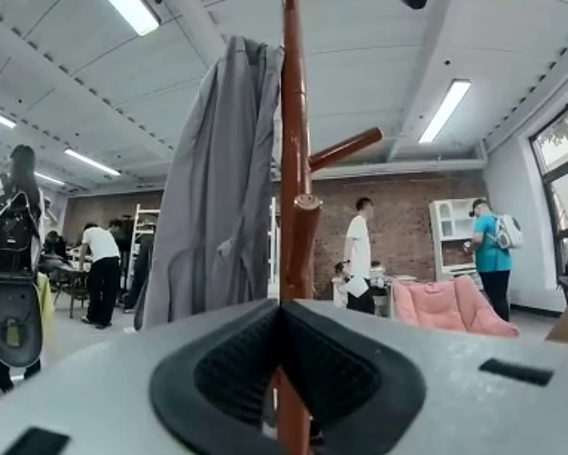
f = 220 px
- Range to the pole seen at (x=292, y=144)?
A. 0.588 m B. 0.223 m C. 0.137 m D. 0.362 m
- B. 0.223 m
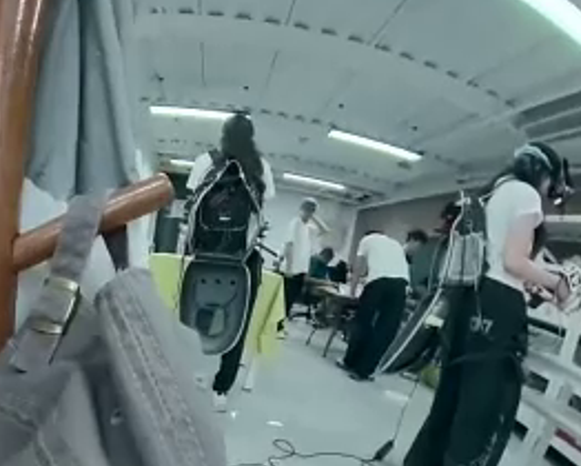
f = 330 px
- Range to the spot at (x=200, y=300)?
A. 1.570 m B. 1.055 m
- A. 1.570 m
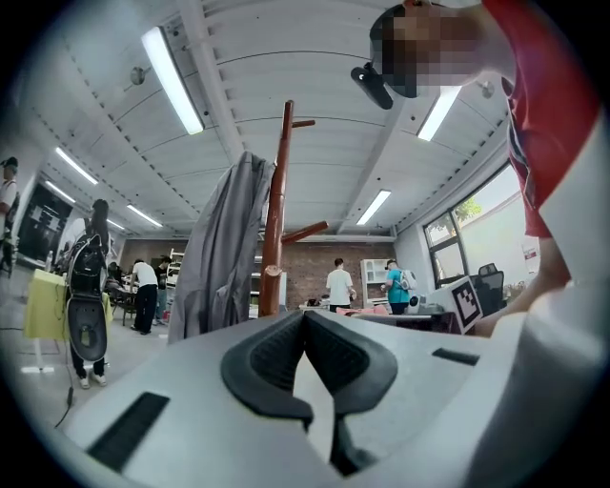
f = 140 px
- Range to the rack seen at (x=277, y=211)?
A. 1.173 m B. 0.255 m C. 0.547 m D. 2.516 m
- B. 0.255 m
